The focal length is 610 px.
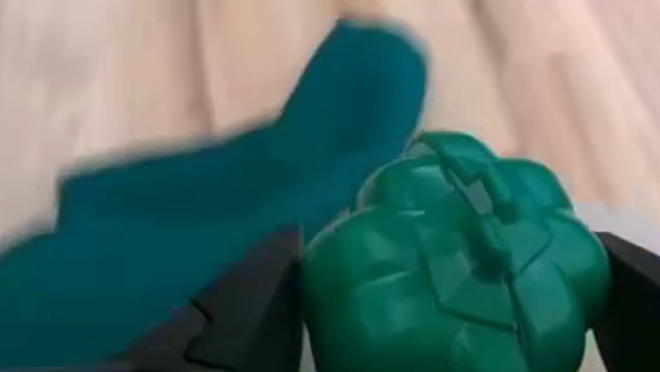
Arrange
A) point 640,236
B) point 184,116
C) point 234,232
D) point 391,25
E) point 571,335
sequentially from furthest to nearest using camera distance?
point 391,25
point 184,116
point 640,236
point 234,232
point 571,335

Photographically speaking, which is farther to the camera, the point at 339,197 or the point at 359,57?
the point at 359,57

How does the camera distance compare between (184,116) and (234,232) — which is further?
(184,116)

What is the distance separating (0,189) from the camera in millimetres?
267

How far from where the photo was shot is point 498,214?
0.087 m

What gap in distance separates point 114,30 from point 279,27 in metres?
0.080

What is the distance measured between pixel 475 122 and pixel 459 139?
7.42 inches

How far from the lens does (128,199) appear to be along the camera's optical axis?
255 mm

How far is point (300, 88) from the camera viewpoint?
284 mm

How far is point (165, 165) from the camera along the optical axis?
264 mm

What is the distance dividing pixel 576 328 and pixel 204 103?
0.759 feet

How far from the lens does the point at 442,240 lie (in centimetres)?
8.5

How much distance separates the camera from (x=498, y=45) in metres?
0.302

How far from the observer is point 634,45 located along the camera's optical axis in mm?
304

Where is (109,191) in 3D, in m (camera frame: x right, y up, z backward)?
(-0.090, -0.002, -0.259)

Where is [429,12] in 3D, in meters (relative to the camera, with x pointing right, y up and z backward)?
(0.053, 0.092, -0.313)

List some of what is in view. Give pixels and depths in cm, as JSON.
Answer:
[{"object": "dark green toy vegetable", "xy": [455, 294], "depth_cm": 8.1}]

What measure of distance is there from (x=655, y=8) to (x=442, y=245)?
0.996ft
